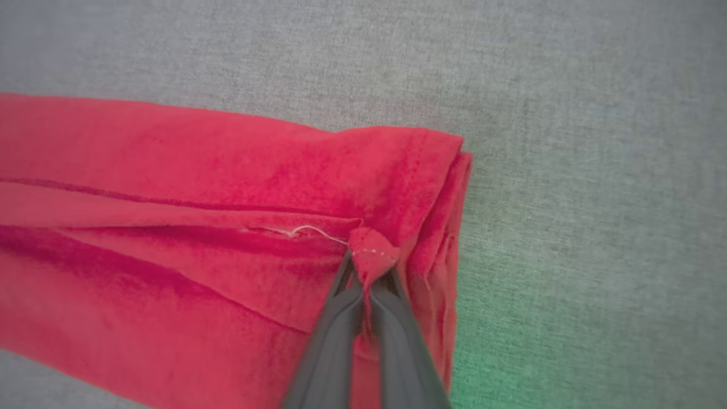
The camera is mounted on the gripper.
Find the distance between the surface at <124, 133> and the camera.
roughly 12.7 centimetres
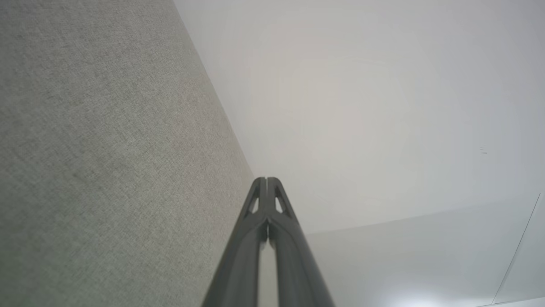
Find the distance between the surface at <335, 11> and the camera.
roughly 43.7 centimetres
